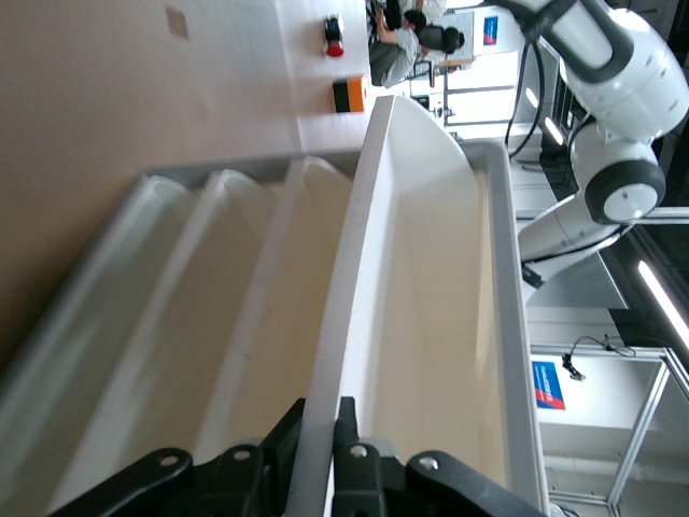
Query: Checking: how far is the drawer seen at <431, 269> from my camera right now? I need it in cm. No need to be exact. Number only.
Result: 31
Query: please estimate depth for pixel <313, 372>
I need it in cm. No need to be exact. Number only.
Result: 15
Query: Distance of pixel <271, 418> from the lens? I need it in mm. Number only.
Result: 207
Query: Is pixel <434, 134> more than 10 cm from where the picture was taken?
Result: yes
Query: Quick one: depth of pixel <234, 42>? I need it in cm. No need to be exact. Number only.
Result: 50
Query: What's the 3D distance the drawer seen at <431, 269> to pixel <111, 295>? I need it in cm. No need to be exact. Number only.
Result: 23
